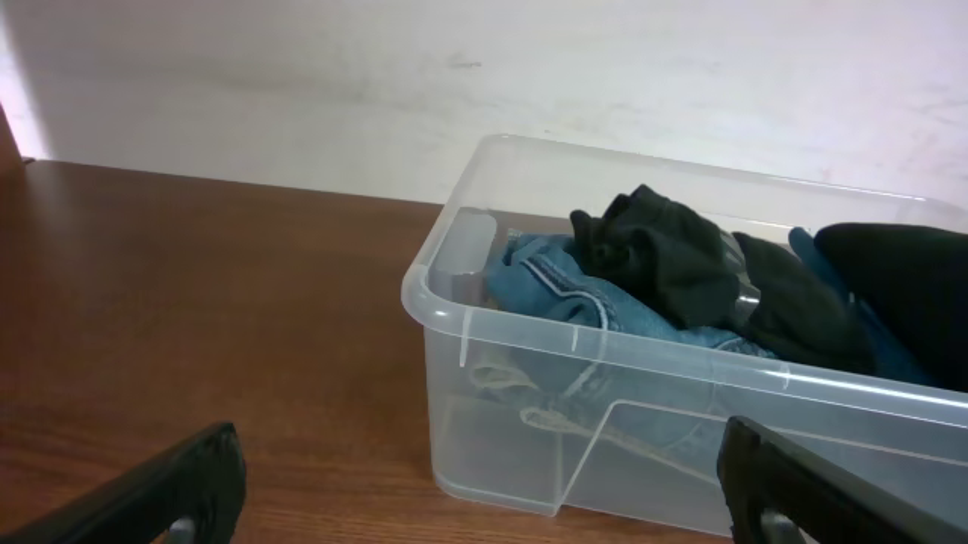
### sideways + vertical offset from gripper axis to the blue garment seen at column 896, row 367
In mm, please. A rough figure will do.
Right 213 mm; down 82 mm

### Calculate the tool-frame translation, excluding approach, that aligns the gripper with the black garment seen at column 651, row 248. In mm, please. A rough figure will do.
Right 86 mm; down 28 mm

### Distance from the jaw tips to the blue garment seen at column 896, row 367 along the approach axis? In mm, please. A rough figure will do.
134 mm

